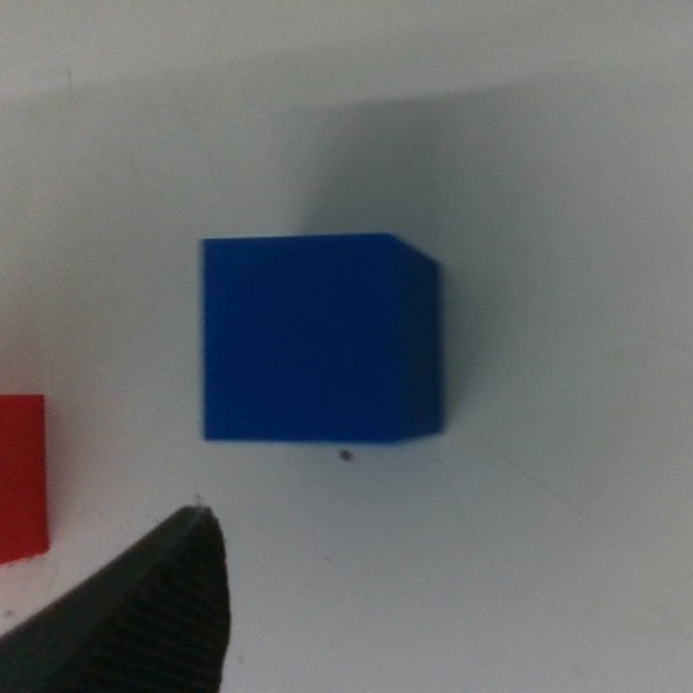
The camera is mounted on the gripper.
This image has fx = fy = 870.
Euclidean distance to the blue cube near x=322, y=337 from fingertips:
10 centimetres.
